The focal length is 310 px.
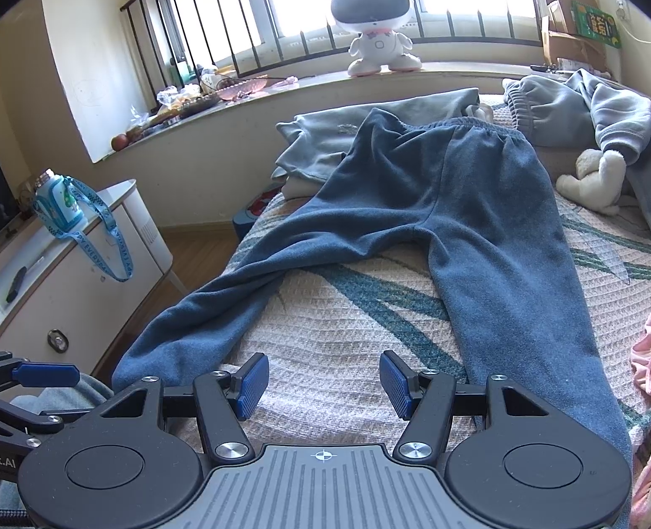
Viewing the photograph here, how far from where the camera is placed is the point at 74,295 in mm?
497

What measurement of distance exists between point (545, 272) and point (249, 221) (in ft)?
2.303

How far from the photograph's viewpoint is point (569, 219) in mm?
275

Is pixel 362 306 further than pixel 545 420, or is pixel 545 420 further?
pixel 362 306

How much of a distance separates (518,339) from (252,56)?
1.528 meters

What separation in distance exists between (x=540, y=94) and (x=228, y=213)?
42.68 inches

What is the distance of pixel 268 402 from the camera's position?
0.187 metres

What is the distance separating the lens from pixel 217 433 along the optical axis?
60 millimetres

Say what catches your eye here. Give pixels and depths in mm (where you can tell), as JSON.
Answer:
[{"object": "white robot toy", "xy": [379, 35], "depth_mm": 634}, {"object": "bed", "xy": [345, 325], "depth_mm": 238}, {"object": "cream plush toy", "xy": [593, 182]}]

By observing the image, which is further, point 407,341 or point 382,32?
point 382,32

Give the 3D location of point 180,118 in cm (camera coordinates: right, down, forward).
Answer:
(-61.1, -62.8, 112.4)

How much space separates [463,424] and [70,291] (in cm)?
69.5

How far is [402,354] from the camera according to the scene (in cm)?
21.0

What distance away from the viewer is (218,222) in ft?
3.988

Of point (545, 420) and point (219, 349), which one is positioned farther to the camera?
point (219, 349)

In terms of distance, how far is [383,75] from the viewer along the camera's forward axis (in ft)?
2.247

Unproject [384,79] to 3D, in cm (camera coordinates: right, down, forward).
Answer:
(14.8, -47.4, 68.8)

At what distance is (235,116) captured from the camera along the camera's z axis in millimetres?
886
